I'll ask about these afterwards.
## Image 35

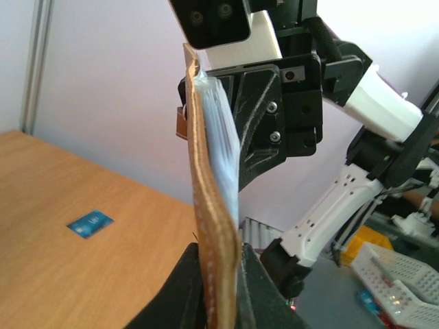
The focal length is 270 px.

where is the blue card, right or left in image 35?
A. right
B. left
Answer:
B. left
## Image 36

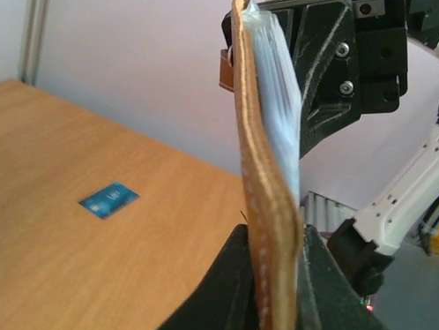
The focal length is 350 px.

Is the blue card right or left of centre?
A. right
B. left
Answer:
B. left
